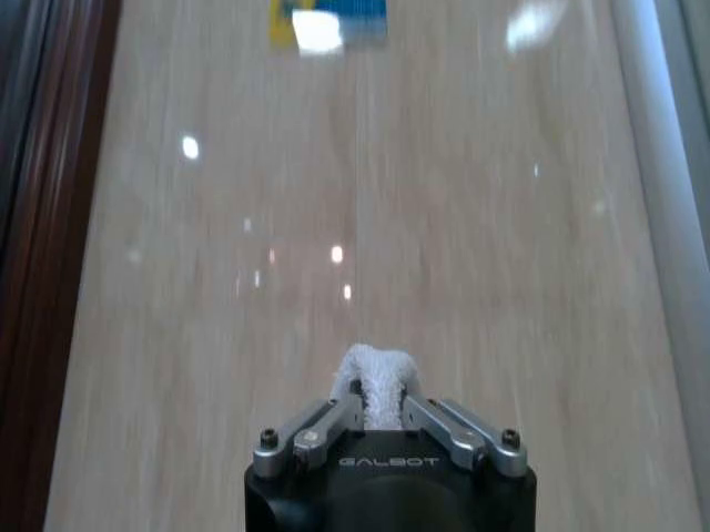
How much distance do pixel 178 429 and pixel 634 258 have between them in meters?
0.45

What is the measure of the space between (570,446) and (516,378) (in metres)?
0.06

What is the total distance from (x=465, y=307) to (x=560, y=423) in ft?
0.37

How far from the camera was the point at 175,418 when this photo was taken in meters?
0.32

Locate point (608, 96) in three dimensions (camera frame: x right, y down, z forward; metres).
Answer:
(0.266, -0.139, 0.382)

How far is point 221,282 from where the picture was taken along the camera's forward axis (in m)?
0.34

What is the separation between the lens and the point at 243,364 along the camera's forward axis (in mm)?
328

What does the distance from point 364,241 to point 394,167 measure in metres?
0.07

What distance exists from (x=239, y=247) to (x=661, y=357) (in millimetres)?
406

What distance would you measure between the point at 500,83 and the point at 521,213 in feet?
0.37

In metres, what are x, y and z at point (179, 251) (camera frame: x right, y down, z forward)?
(-0.179, -0.014, 0.351)

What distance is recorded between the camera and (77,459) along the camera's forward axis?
1.028 ft

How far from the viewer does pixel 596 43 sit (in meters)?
0.40

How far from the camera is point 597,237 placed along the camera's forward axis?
1.156 ft

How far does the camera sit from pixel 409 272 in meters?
0.34

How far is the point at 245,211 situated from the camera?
0.36 m

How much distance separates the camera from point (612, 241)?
1.154ft

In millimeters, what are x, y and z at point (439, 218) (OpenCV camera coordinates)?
(79, -38, 356)
